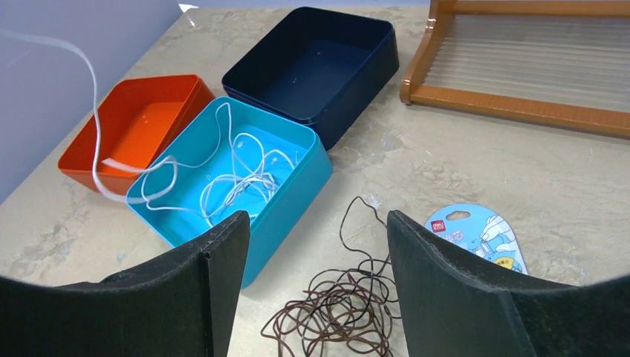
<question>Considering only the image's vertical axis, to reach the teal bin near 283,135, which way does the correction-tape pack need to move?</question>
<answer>Up.</answer>
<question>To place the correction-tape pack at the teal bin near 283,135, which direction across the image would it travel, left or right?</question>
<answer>Left.</answer>
